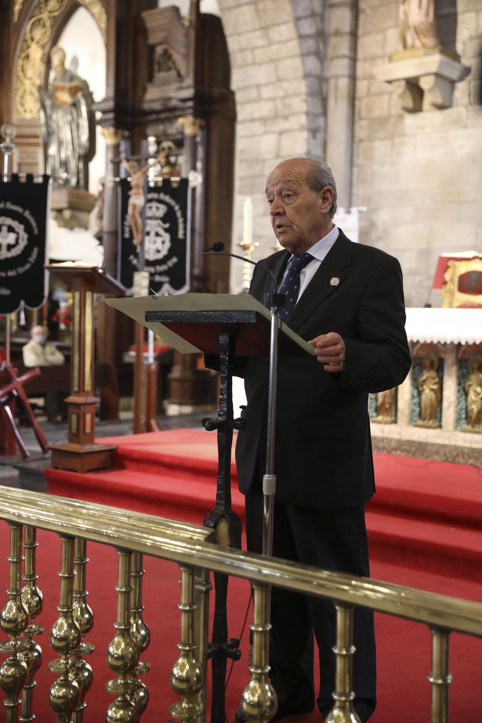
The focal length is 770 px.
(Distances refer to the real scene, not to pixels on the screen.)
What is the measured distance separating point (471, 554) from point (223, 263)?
667cm

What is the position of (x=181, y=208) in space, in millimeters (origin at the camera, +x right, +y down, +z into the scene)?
(-551, -1423, 7188)

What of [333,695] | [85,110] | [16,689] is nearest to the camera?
[333,695]

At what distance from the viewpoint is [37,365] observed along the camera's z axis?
26.2ft

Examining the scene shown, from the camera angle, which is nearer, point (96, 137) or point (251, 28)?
point (251, 28)

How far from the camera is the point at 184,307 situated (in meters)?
1.60

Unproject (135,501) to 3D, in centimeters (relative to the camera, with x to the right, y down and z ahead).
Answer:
(-59, 78, 427)

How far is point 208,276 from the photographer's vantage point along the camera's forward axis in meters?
9.22

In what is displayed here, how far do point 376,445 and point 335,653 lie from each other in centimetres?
355

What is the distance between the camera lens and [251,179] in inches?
269

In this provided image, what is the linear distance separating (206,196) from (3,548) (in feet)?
20.6

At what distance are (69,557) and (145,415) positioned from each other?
472cm

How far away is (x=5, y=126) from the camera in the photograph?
7.01m

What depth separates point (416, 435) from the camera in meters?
4.47

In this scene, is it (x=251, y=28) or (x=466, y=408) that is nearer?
(x=466, y=408)

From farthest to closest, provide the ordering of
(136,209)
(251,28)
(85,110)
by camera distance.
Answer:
(85,110) > (136,209) > (251,28)

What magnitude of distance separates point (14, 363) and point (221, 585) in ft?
21.1

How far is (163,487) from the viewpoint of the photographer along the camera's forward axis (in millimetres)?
4195

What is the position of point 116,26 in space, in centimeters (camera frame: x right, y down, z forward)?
(-151, -408, 944)

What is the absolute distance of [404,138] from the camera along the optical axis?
642 centimetres

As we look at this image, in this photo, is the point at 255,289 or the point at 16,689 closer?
the point at 16,689

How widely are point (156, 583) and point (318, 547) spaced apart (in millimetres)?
1429

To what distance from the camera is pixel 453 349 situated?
14.1ft
